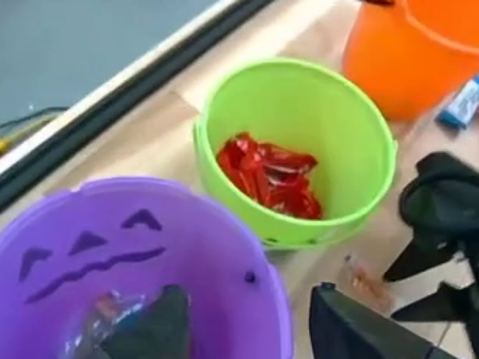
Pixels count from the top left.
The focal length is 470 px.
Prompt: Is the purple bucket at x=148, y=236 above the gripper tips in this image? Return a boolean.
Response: True

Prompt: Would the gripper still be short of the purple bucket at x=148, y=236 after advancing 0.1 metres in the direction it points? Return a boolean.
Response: True

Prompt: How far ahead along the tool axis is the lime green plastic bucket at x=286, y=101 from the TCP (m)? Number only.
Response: 0.317

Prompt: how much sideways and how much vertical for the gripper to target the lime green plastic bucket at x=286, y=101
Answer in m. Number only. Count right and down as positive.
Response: (+0.055, -0.017)

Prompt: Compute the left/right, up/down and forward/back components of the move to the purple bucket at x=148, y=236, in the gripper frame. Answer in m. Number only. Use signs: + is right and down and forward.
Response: (-0.053, +0.065, +0.211)

